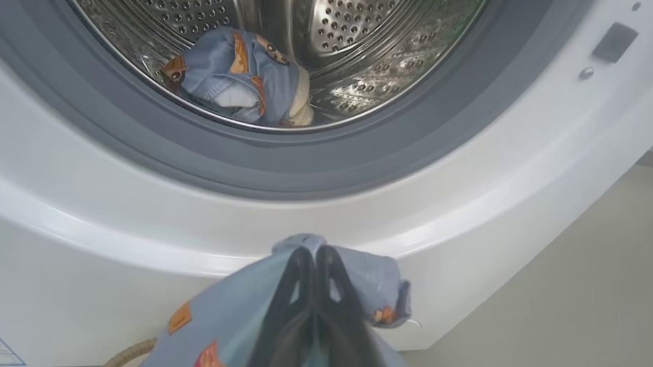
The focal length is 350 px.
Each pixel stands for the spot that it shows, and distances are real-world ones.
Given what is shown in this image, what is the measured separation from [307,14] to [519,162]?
35.1 centimetres

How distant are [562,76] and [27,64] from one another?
30.4 centimetres

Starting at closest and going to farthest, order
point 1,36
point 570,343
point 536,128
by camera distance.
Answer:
point 1,36 < point 536,128 < point 570,343

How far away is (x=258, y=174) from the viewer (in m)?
0.239

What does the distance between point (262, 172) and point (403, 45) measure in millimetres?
350

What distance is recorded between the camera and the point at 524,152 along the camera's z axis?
25.8 centimetres

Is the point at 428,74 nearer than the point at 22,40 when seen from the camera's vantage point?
No

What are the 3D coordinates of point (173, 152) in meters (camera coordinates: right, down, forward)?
(-0.096, -0.020, 0.219)

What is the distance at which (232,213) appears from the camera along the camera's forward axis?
0.857 ft

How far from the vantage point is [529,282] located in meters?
0.658

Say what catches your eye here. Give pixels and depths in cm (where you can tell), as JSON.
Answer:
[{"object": "garment", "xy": [204, 357]}, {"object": "washing machine", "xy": [509, 179], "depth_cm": 27.1}]

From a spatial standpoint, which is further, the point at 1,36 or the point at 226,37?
the point at 226,37

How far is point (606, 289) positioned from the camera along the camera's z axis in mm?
707

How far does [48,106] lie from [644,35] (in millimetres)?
346

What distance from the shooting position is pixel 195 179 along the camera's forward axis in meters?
0.234

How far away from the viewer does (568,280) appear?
69.5cm

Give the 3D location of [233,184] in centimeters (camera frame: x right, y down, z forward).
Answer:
(-6.4, 0.1, 24.1)

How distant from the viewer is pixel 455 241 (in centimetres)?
29.7
